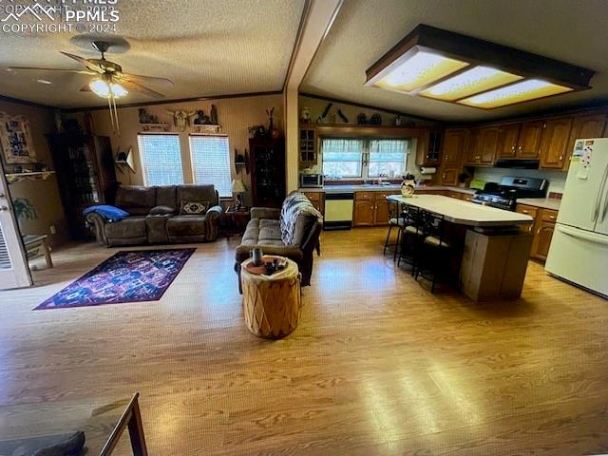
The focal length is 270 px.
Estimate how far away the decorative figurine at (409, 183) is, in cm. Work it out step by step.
Edges: (410, 173), (406, 196)
Actual size ≈ 36.6 cm
Size in pixels = sqrt((410 - 406)^2 + (196 - 173)^2) = 23 px
Distance from the camera = focal length * actual size / size in pixels = 270 * 36.6 / 23 = 429.7 cm
